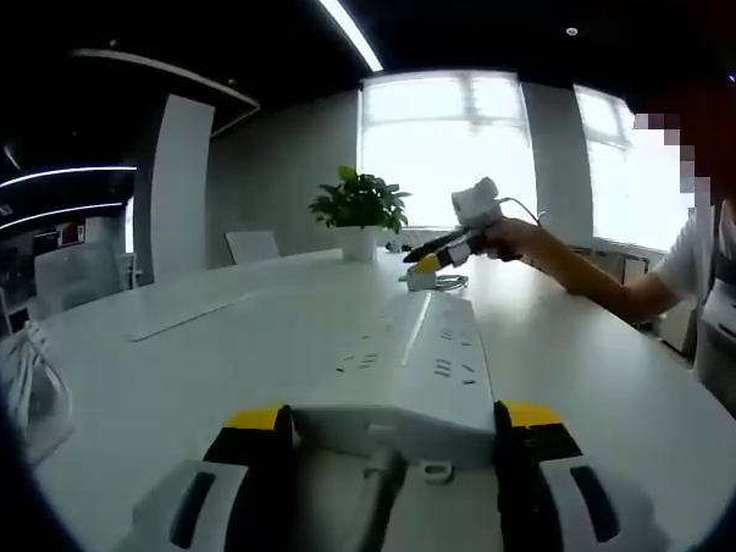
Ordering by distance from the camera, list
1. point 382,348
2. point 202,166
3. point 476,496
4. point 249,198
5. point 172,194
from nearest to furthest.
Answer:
point 476,496 < point 382,348 < point 172,194 < point 202,166 < point 249,198

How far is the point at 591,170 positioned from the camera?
1723 mm

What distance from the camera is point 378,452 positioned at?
0.295ft

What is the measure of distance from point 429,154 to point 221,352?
2.626 m

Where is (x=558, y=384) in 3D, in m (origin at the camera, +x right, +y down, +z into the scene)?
(0.132, 0.075, 0.132)

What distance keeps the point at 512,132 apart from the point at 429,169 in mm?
996

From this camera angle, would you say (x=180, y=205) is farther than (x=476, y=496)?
Yes

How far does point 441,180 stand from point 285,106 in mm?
2091

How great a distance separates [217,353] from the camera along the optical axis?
20.4 cm

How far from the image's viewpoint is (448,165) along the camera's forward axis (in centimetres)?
231.9

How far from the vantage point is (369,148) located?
8.347ft

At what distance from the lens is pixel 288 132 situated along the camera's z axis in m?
2.603

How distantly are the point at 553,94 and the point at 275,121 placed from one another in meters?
3.247

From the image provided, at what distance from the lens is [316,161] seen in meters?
2.570

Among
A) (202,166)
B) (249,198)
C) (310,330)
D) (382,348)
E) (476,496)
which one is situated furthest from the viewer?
(249,198)

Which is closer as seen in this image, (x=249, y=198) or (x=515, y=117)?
(x=515, y=117)

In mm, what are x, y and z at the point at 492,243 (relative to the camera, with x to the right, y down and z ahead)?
(209, -56, 397)

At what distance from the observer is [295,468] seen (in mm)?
88

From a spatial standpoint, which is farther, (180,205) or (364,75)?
(364,75)

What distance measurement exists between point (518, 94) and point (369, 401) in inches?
123.35

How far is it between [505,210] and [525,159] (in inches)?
23.68

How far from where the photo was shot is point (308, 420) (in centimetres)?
9.8

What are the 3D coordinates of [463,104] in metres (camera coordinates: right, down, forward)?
(0.964, -1.818, 2.143)
